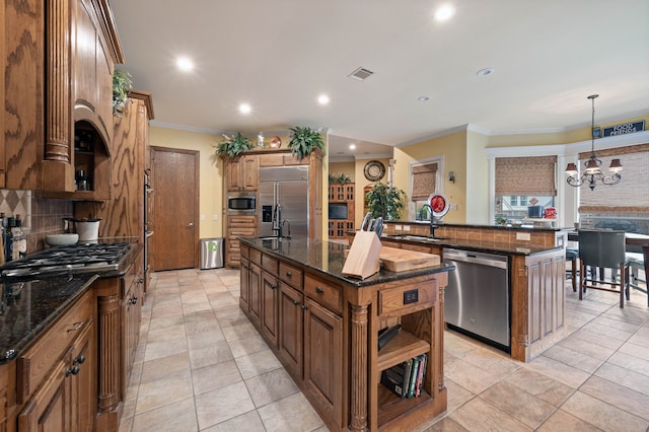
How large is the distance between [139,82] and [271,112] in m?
1.88

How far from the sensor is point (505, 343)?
92.4 inches

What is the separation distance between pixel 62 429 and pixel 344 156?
29.4ft

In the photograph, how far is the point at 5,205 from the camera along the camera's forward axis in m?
1.72

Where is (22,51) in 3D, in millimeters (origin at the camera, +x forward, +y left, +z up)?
(1181, 1300, 710)

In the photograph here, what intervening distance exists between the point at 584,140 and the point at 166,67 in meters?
7.13

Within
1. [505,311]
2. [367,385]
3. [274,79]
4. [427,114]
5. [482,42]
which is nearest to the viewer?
[367,385]

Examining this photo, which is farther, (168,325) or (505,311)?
(168,325)

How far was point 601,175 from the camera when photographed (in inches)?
192

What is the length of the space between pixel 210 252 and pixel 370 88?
4.24 m

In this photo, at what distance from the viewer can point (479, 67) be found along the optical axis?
10.7 feet

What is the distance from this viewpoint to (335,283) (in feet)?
4.79

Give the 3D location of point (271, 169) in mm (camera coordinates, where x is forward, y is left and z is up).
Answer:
(5359, 1042, 903)

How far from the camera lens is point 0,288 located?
114cm

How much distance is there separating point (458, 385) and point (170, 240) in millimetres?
5262

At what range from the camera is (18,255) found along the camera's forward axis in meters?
1.74

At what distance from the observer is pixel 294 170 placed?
531 cm

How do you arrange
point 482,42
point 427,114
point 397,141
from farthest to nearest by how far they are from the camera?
1. point 397,141
2. point 427,114
3. point 482,42

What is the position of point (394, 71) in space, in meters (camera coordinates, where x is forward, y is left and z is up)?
(3.37, -0.87, 1.78)

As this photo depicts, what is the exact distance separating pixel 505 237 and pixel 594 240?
1.79 meters

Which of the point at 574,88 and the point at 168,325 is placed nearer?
the point at 168,325

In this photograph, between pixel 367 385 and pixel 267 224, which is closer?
pixel 367 385

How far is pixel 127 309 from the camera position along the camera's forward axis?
1756 millimetres
